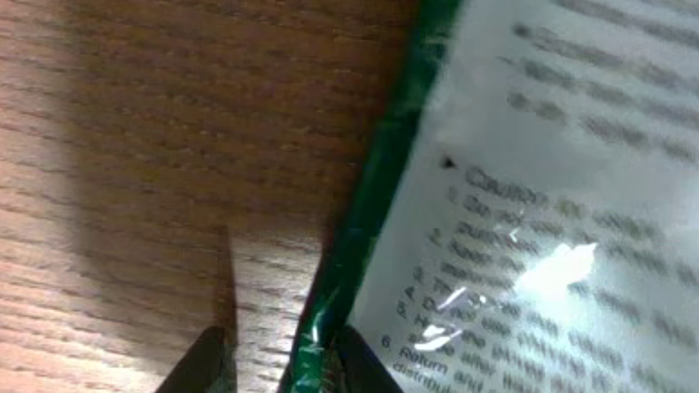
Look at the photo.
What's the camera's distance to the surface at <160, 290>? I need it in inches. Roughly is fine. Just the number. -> 4
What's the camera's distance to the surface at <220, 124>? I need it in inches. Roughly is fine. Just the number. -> 3
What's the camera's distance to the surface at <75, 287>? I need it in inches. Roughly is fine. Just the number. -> 4
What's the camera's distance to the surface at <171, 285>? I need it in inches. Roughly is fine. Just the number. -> 4
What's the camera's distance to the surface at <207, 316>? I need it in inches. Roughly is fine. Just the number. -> 4
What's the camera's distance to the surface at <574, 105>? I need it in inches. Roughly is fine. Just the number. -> 3
